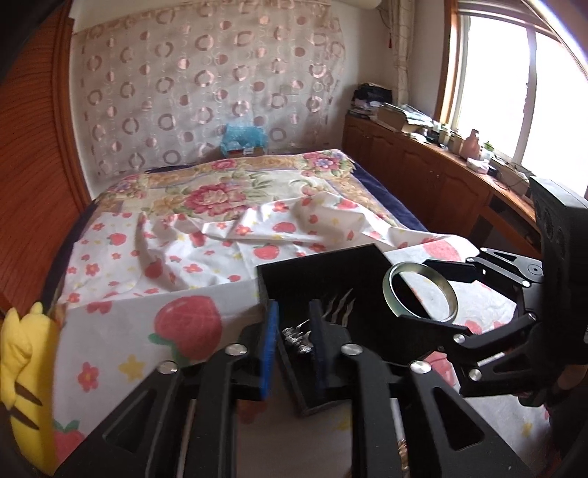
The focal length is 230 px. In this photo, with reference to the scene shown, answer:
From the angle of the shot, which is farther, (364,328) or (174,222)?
(174,222)

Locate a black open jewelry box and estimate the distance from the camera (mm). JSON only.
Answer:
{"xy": [312, 268], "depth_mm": 214}

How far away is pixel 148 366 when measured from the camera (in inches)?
6.38

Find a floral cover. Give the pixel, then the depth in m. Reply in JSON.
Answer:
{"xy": [221, 191], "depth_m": 0.958}

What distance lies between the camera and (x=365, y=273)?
0.757 ft

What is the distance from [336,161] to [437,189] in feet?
2.214

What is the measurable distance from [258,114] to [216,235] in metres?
1.430

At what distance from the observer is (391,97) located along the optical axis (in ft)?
5.111

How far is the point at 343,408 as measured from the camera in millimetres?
154

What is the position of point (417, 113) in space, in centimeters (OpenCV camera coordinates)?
(93.3, -103.3, 129.2)

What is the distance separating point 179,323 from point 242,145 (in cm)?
174.5

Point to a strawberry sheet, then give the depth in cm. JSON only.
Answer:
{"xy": [191, 324], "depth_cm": 20.4}

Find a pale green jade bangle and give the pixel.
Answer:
[390, 294]

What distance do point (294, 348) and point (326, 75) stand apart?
208.0cm

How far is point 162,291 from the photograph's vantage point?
0.505m

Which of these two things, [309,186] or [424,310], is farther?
[309,186]

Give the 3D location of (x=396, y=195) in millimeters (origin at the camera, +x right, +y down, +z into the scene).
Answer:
(773, -410, 1552)

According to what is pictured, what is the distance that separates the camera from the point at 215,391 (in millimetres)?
55

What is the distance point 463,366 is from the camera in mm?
86

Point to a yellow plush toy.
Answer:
(26, 368)

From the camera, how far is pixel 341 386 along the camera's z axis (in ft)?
0.210

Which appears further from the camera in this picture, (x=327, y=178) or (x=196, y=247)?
(x=327, y=178)
